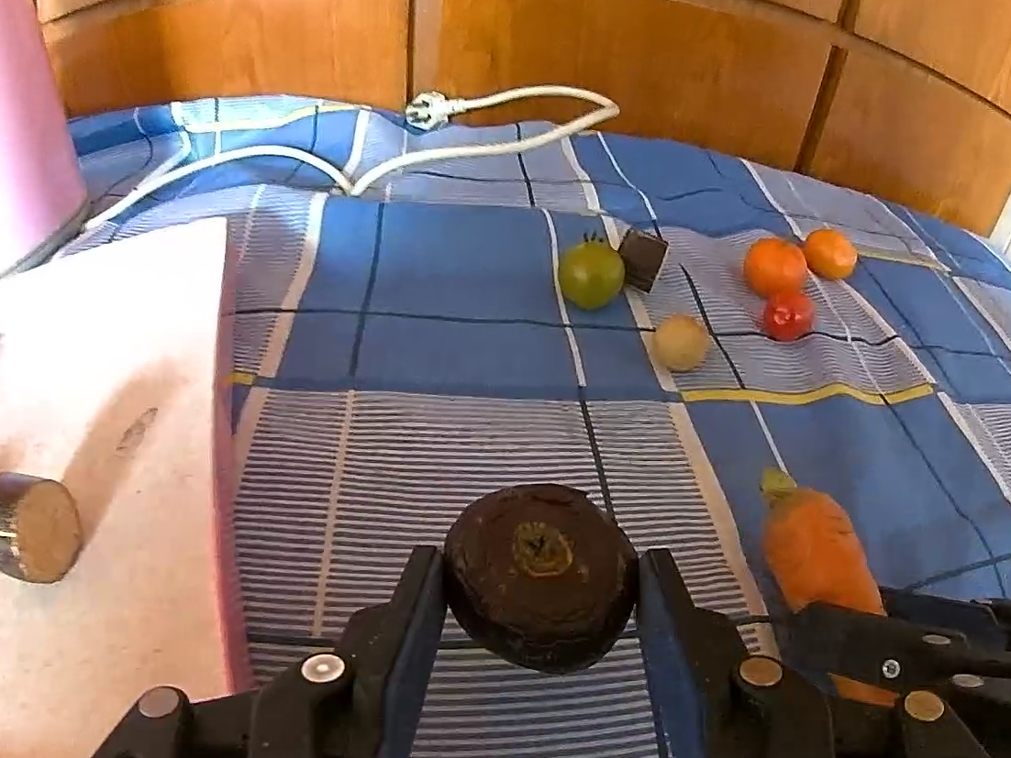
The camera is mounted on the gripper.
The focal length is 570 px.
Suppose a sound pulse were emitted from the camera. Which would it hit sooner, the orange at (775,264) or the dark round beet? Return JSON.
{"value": "the dark round beet"}

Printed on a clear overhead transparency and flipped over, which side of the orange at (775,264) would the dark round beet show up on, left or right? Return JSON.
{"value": "right"}

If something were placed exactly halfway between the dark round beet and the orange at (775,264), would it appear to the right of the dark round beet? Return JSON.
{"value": "yes"}

